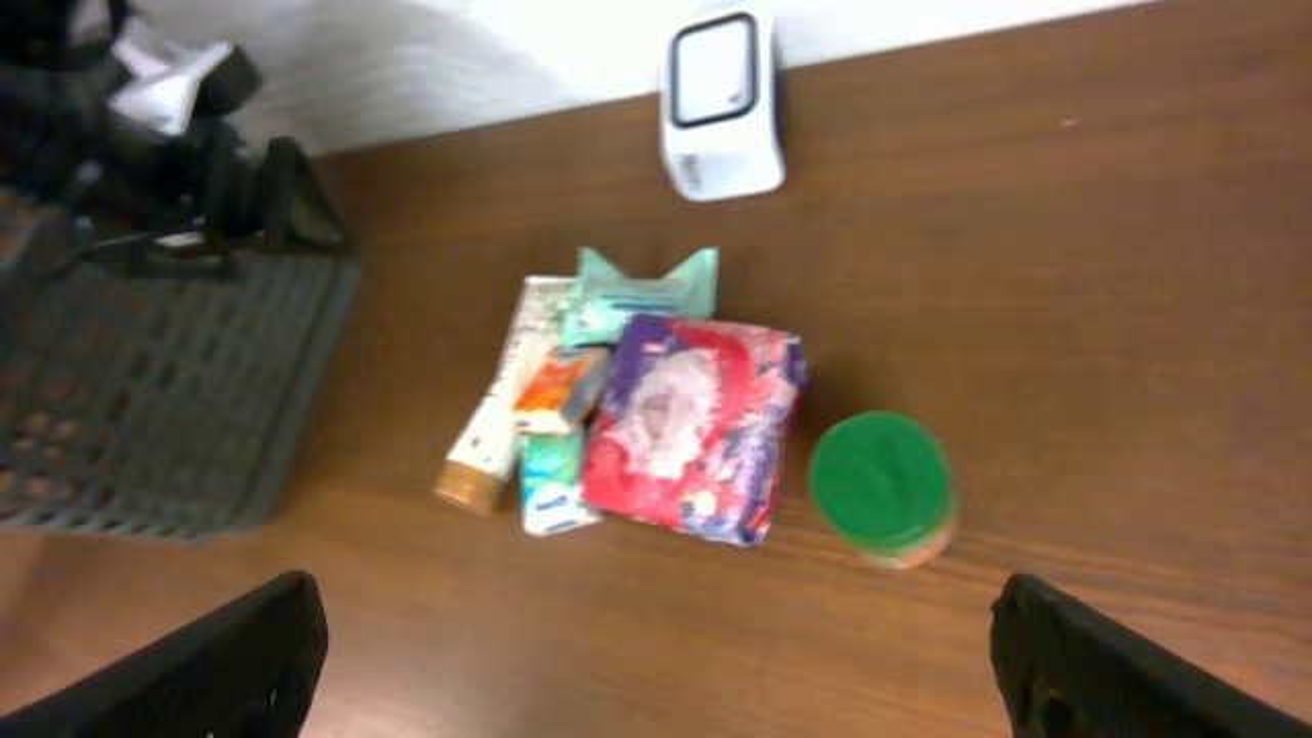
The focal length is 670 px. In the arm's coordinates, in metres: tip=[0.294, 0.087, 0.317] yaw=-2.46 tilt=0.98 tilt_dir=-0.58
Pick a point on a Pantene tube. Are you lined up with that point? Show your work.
Pantene tube: pixel (480, 460)
Where the gripper would land if lowered straight down: (899, 688)
Error right in the image ≈ -0.271 m
Error up in the image ≈ 0.154 m
Image right, in the arm's axes = (cos(yaw), sin(yaw)) = (cos(-2.46), sin(-2.46)) = (-0.777, -0.630)
Image up, in the arm's axes = (-sin(yaw), cos(yaw)) = (0.630, -0.777)
Move = error right · image right + error up · image up = -0.271 · (-0.777, -0.630) + 0.154 · (0.630, -0.777) = (0.308, 0.051) m
Target = tip + move = (0.294, 0.087) + (0.308, 0.051) = (0.602, 0.138) m
Length of the move = √(0.308² + 0.051²) = 0.312 m
Lined up (within 0.02 m)? 0.312 ≥ 0.02, so no
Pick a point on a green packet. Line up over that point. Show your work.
Green packet: pixel (607, 298)
Where the gripper would land if lowered straight down: (899, 688)
Error right in the image ≈ -0.167 m
Error up in the image ≈ 0.268 m
Image right, in the arm's axes = (cos(yaw), sin(yaw)) = (cos(-2.46), sin(-2.46)) = (-0.777, -0.630)
Image up, in the arm's axes = (-sin(yaw), cos(yaw)) = (0.630, -0.777)
Move = error right · image right + error up · image up = -0.167 · (-0.777, -0.630) + 0.268 · (0.630, -0.777) = (0.299, -0.103) m
Target = tip + move = (0.294, 0.087) + (0.299, -0.103) = (0.593, -0.016) m
Length of the move = √(0.299² + (-0.103)²) = 0.316 m
Lined up to begin with (within 0.02 m)? 0.316 ≥ 0.02, so no
